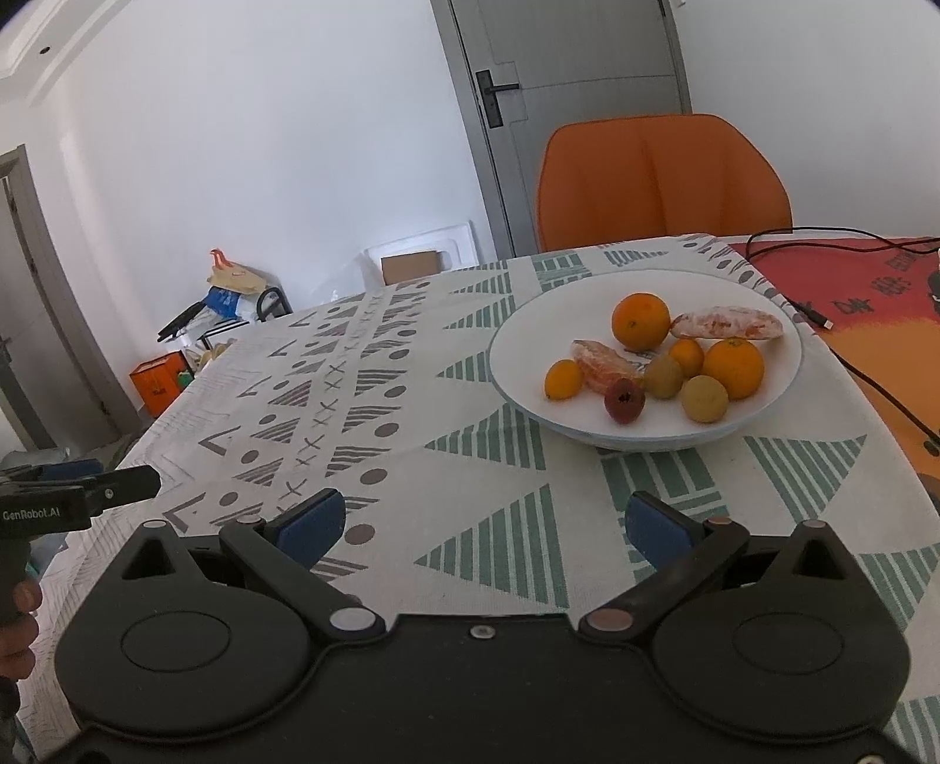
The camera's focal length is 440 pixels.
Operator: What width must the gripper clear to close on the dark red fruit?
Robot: approximately 25 mm
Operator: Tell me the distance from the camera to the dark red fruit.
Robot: approximately 242 mm
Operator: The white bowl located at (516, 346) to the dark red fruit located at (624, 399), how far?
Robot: approximately 90 mm
